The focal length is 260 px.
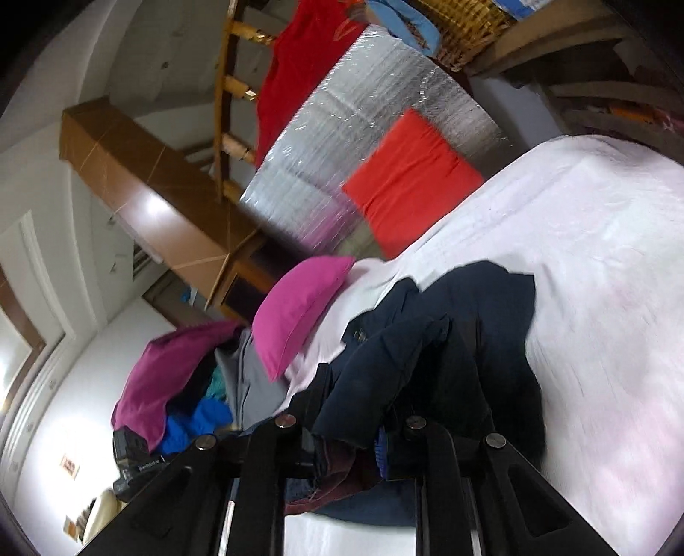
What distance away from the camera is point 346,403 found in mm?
82

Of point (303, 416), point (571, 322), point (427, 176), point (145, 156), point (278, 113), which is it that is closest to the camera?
point (303, 416)

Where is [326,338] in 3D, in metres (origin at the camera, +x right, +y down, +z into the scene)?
(-0.054, 0.102, 0.710)

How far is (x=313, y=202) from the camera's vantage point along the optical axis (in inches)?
39.40

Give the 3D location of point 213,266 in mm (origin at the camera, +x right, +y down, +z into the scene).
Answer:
(-599, -154, 1075)

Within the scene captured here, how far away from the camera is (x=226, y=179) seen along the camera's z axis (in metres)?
1.083

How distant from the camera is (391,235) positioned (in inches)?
30.32

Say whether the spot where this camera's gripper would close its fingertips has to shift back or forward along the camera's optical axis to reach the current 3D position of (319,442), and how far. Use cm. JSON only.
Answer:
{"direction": "back", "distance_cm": 5.6}

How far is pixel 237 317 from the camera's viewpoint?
125.3 cm

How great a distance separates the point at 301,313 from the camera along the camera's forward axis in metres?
0.667

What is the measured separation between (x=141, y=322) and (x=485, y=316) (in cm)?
464.3

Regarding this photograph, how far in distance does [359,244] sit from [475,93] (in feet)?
2.526

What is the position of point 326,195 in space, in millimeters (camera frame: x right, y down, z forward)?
(-78, -413, 970)

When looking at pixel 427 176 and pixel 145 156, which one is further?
pixel 145 156

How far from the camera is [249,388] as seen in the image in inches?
32.37

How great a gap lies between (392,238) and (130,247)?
3.680 metres

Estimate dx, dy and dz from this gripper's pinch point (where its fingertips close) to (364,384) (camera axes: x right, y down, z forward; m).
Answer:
(0.005, -0.007, -0.041)

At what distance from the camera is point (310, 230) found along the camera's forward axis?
3.583 feet

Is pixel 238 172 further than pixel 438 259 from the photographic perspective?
Yes

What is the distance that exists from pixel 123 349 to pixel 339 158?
4.101 meters

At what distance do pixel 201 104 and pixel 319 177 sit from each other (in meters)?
2.565

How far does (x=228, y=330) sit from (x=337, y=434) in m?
1.102

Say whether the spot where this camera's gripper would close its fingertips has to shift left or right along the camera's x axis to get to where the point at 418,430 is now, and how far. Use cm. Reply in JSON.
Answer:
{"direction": "right", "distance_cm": 2.1}

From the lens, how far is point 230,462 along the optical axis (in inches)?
2.46

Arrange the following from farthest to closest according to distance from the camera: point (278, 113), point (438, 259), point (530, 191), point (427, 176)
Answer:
point (278, 113) → point (427, 176) → point (438, 259) → point (530, 191)

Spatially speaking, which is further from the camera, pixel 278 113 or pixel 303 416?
pixel 278 113

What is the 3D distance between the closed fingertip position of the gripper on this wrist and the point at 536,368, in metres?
0.197
